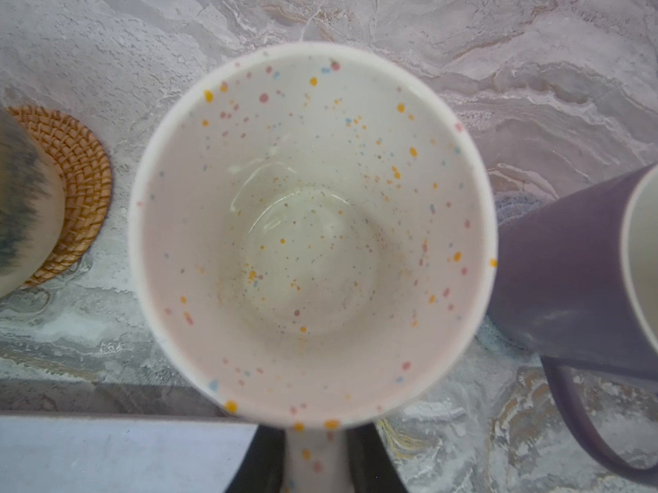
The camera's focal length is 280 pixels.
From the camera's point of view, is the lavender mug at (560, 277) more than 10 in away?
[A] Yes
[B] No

B

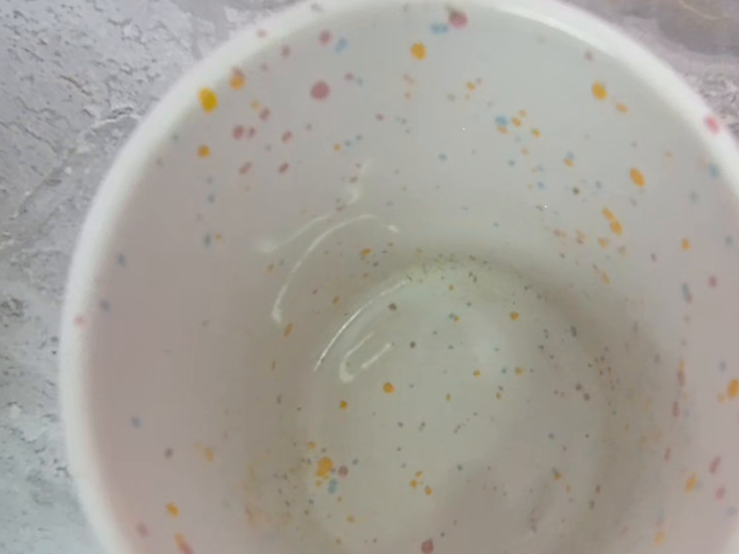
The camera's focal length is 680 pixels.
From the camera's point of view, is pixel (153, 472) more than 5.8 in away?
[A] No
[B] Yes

A

